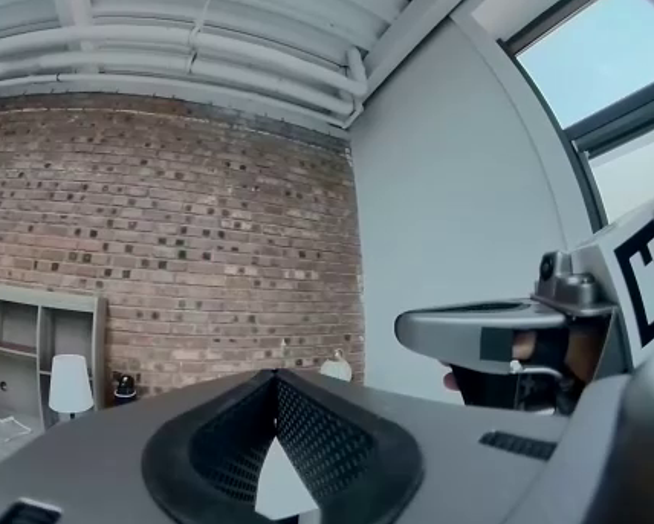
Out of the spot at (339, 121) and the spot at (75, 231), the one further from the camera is the spot at (339, 121).
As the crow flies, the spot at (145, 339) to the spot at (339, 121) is 1.694 metres.
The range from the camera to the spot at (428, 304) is 1.135 metres.
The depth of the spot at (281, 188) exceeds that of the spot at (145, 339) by 0.514 metres.
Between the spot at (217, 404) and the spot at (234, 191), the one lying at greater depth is the spot at (234, 191).
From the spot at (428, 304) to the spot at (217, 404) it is 1.211 metres.
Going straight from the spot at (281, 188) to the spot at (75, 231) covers 1.108 metres.
